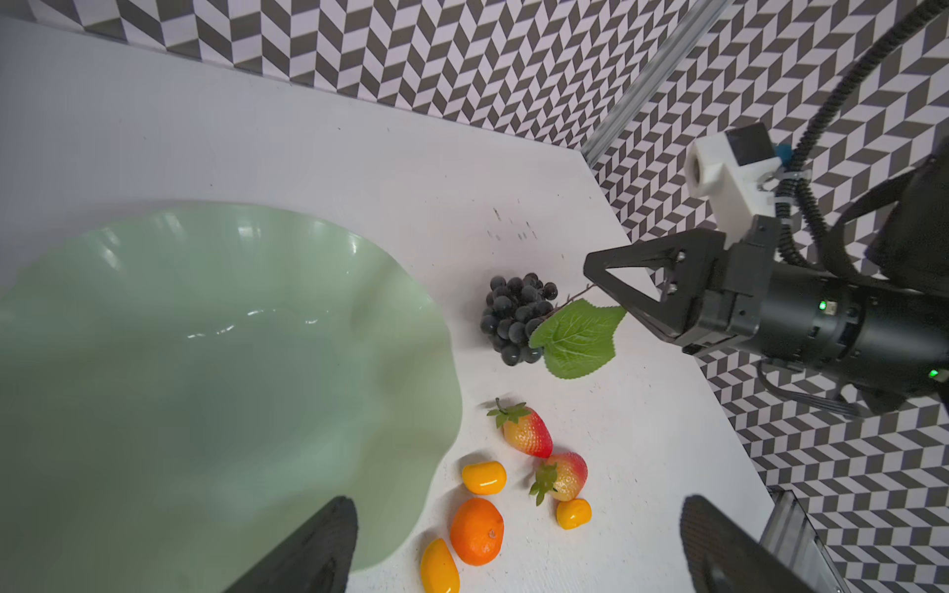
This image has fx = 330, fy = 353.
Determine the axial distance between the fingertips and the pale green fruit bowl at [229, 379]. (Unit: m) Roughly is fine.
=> 0.11 m.
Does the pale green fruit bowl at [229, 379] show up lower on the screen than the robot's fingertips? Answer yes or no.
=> No.
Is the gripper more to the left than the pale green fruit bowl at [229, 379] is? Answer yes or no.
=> No.
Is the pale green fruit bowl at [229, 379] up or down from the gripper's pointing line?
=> Down.
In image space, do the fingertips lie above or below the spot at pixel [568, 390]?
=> Below.
